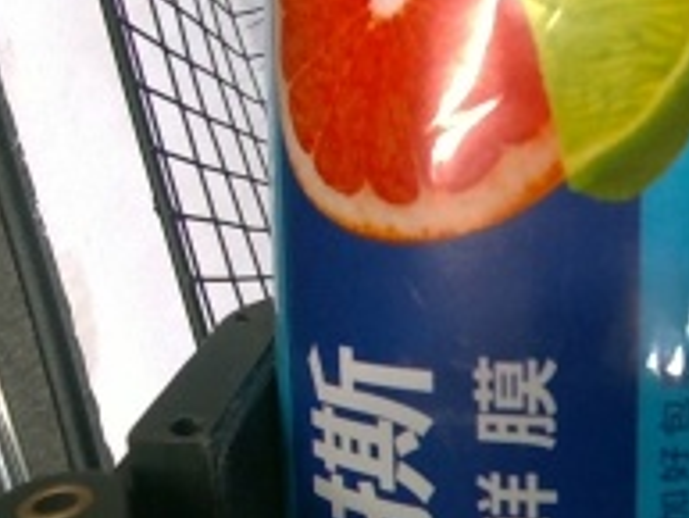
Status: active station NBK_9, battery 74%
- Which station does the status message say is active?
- The active station is NBK_9.
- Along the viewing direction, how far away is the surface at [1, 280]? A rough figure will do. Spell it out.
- One hundred three centimetres.
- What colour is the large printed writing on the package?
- The large printed writing is white.
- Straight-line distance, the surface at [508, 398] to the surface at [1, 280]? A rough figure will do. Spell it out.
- One hundred six centimetres.
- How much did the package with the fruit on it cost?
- Can't tell from the photo.
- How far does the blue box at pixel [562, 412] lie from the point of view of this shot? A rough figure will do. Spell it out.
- Six centimetres.
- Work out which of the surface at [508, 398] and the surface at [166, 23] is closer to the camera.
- The surface at [508, 398].
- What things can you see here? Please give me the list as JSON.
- ["blue package with fruit pictures and white Chinese characters", "dark wire mesh", "black gripper part", "white surface"]
